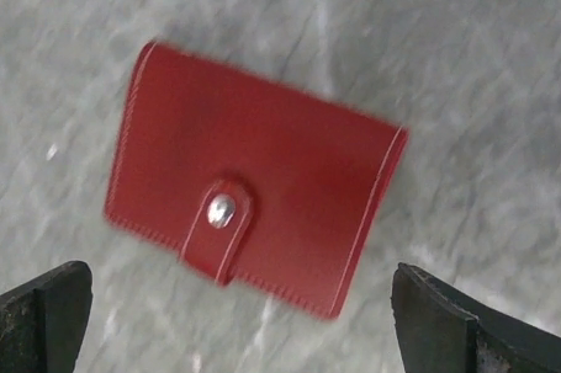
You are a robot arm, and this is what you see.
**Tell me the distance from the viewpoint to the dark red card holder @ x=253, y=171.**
about 192 mm

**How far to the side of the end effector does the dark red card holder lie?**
3 mm right

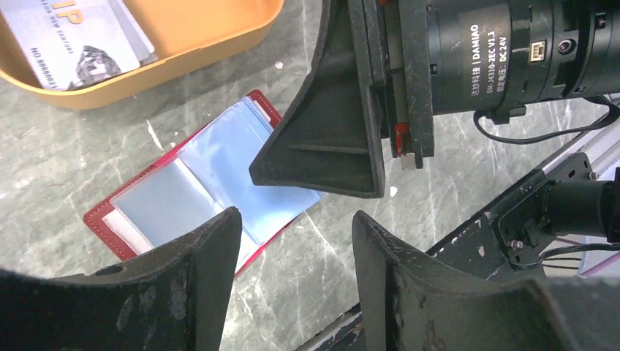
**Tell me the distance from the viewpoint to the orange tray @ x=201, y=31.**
about 247 mm

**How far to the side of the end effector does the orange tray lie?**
80 mm left

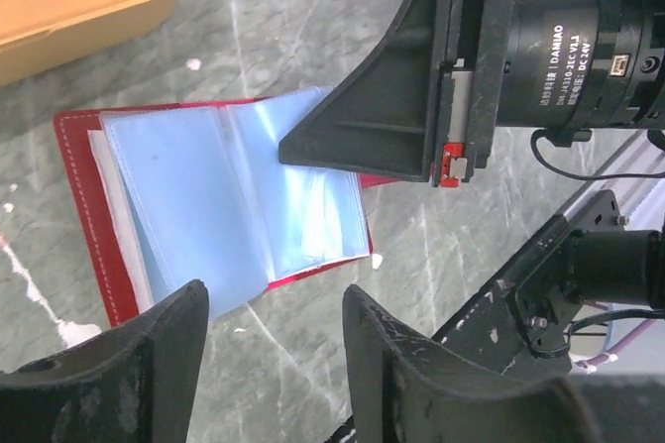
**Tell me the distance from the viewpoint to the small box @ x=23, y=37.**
about 145 mm

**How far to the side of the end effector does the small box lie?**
87 mm left

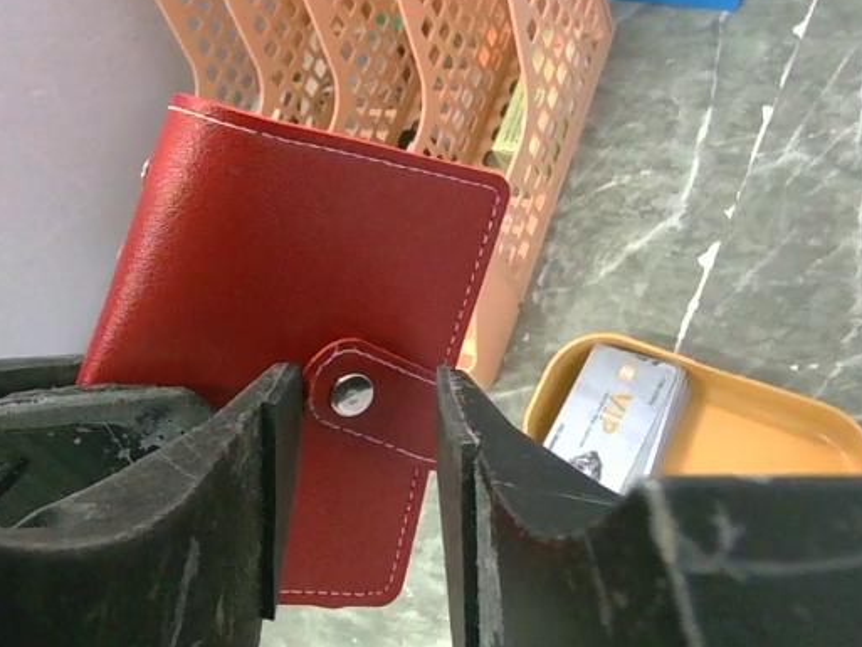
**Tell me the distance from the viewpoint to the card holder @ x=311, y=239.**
about 140 mm

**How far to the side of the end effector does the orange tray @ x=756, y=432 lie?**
224 mm right

